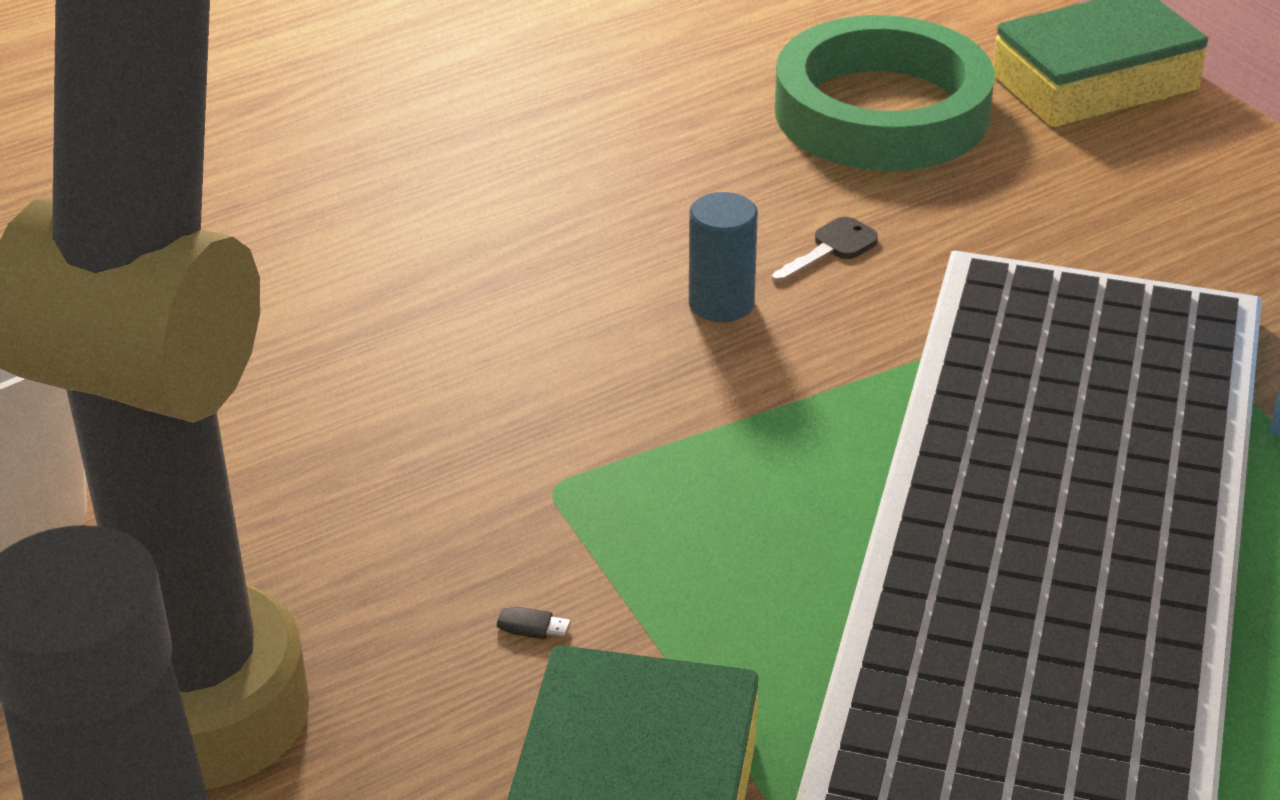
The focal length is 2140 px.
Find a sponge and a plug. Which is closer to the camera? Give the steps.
Sponge: pixel (1098, 58), depth: about 101.1 cm
Plug: pixel (532, 623), depth: about 75.9 cm
Comparison: 75.9 < 101.1
Answer: plug
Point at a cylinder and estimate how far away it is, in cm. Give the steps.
Location: (722, 256)
Edge pixels: (722, 321), (723, 192)
Apparent size = sqrt((723 - 722)^2 + (321 - 192)^2) = 129 px
Physical size: about 5.4 cm
Depth = focal length * physical size / apparent size = 2140 * 5.4 / 129 = 89.6 cm
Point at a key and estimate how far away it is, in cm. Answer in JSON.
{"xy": [834, 242], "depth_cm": 94.2}
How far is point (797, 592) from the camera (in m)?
0.777
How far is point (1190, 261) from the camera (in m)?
0.935
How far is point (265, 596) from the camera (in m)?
0.728
